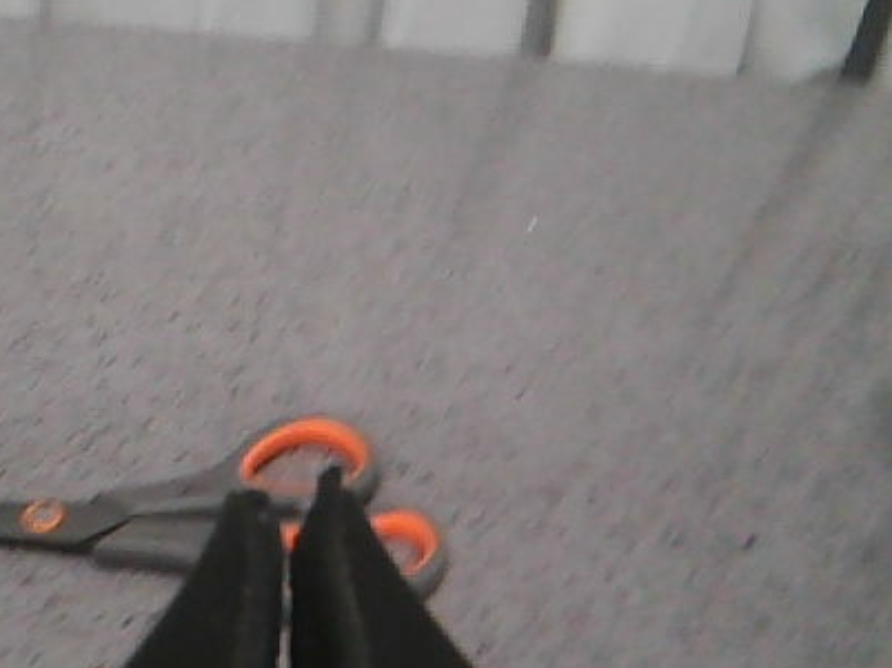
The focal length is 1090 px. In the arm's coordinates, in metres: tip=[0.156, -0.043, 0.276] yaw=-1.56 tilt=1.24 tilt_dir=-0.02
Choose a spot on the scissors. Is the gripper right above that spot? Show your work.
Scissors: at (147, 524)
Where the gripper would land: below the picture
Gap right in the picture ≈ -0.020 m
Gap up in the picture ≈ 0.129 m
Picture right, in the arm's axes = (cos(yaw), sin(yaw)) = (cos(-1.56), sin(-1.56)) = (0.011, -1.000)
Picture up, in the arm's axes = (-sin(yaw), cos(yaw)) = (1.000, 0.011)
Move = gap right · picture right + gap up · picture up = -0.020 · (0.011, -1.000) + 0.129 · (1.000, 0.011) = (0.129, 0.021) m
Goal = tip + move = (0.156, -0.043) + (0.129, 0.021) = (0.285, -0.022) m
Length of the move = √(0.129² + 0.021²) = 0.131 m
Lined up (within 0.02 m)? 0.131 ≥ 0.02, so no
